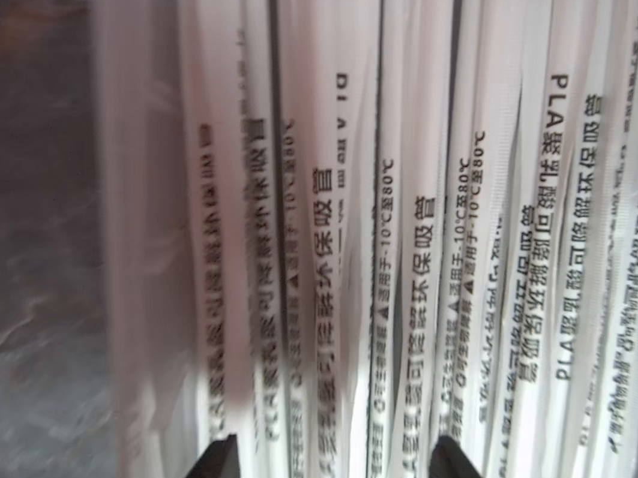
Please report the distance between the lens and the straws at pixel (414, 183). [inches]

4.5

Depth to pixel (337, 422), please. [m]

0.125

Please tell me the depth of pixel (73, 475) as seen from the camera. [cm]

13.1

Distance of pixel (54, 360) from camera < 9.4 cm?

No

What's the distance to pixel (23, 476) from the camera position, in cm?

12.9

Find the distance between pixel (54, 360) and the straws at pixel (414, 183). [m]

0.118

